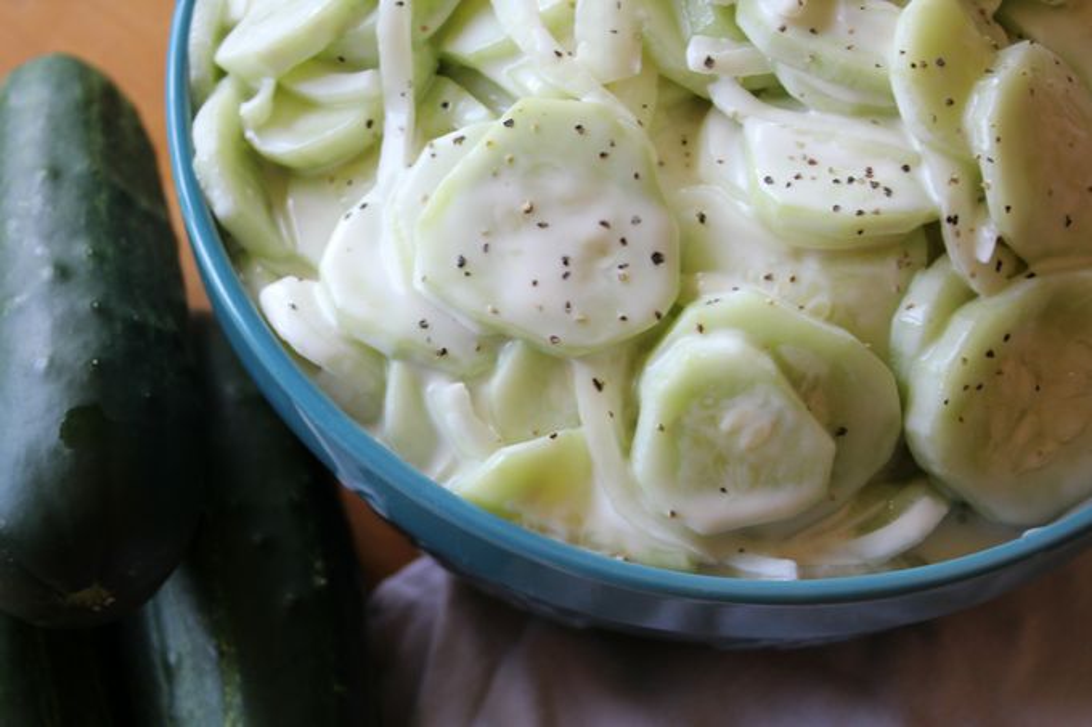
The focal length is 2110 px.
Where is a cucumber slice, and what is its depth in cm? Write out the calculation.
Pixel: (553, 231)
Edge pixels: (424, 212), (675, 247)
Apparent span = sqrt((675 - 424)^2 + (247 - 212)^2) = 253 px
True span: about 4.5 cm
Distance = focal length * true span / apparent span = 2110 * 4.5 / 253 = 37.5 cm
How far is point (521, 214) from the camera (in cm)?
37.8
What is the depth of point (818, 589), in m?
0.368
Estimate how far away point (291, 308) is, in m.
0.386
